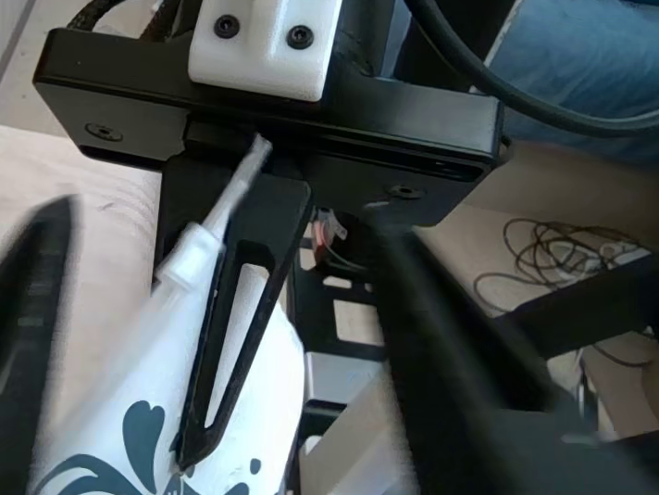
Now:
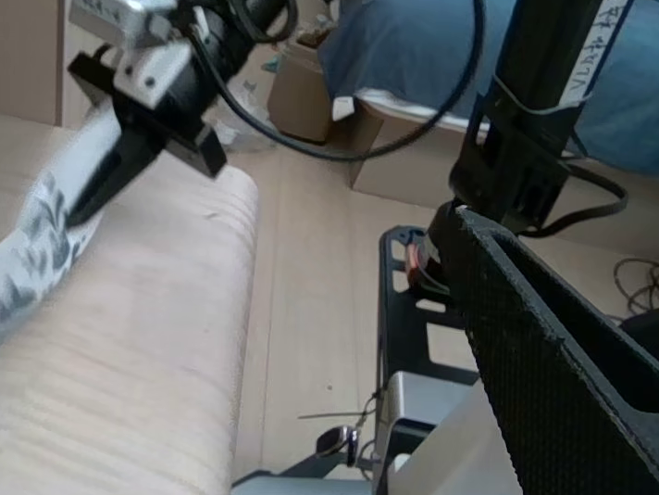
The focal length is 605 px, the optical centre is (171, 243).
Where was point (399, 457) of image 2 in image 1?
[310, 439]
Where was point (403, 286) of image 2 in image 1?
[310, 264]
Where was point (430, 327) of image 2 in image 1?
[337, 304]
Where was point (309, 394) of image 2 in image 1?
hidden
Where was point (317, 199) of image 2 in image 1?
hidden
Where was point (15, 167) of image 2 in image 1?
out of view
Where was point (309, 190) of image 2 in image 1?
hidden
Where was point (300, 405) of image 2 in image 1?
hidden
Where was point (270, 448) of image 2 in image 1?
hidden
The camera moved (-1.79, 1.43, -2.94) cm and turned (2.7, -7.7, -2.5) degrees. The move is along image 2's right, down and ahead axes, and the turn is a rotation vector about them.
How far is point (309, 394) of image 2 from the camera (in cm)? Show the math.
Same point in image 1: hidden, so can't triangulate
Depth by eye: about 132.2 cm
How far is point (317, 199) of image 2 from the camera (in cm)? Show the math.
Same point in image 1: hidden, so can't triangulate
Depth by eye: about 177.6 cm
